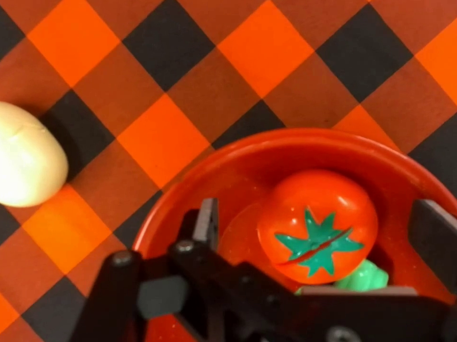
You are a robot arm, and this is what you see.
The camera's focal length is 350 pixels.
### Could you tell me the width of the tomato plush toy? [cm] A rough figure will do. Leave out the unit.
5

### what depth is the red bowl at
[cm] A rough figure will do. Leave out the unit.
17

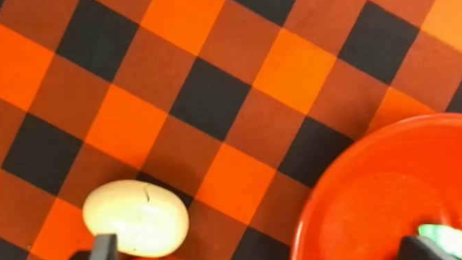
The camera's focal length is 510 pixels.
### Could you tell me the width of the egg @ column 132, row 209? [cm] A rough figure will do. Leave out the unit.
4

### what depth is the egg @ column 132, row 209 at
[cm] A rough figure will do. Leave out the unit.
29

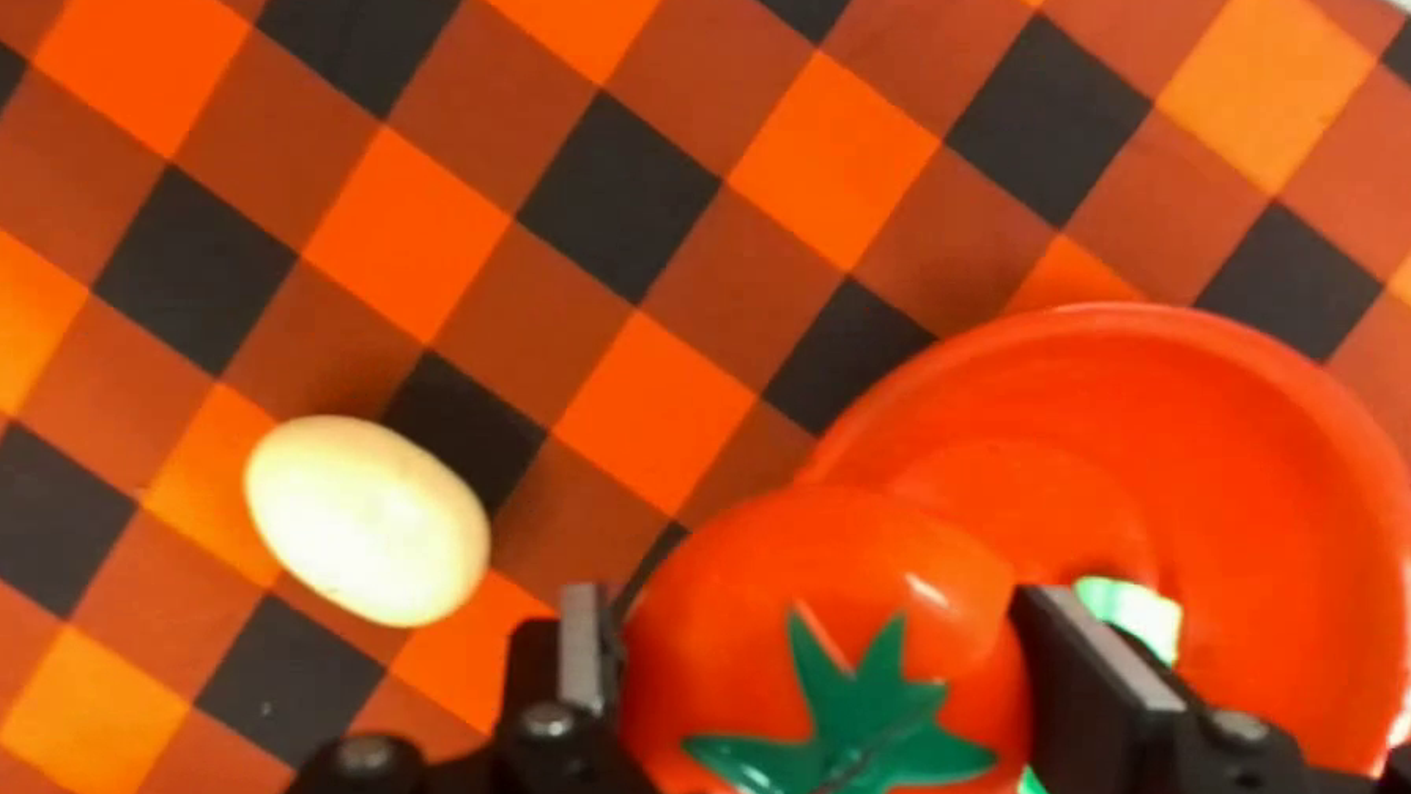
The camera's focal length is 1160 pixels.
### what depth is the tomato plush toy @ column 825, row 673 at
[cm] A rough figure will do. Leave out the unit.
14

